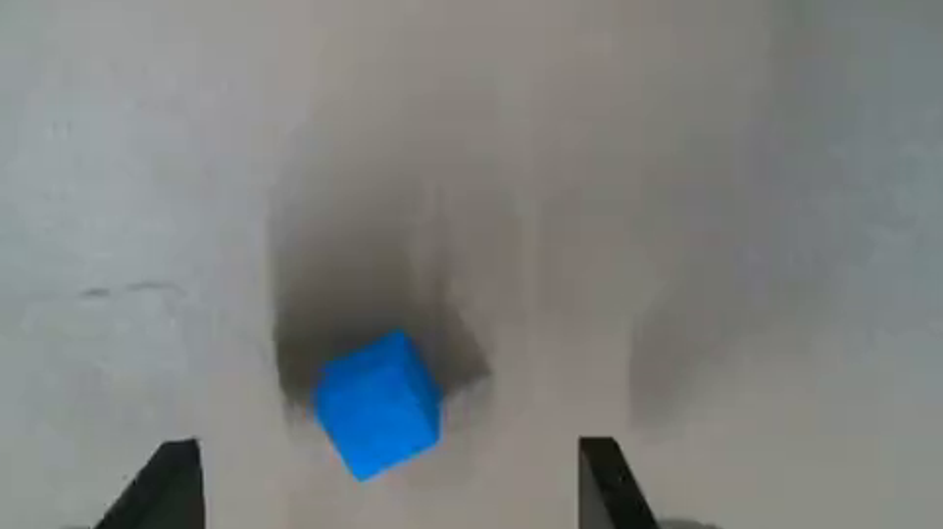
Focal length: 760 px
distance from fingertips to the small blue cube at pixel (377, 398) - 13 mm
